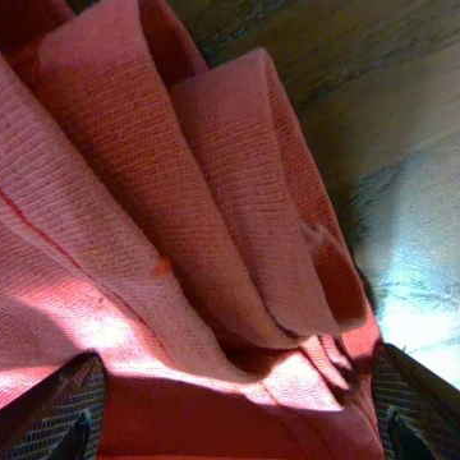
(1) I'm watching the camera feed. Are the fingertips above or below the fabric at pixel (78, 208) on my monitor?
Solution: below
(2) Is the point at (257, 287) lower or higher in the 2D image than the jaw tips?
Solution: higher
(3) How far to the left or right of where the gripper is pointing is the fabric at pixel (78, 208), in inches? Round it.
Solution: 1 in to the left
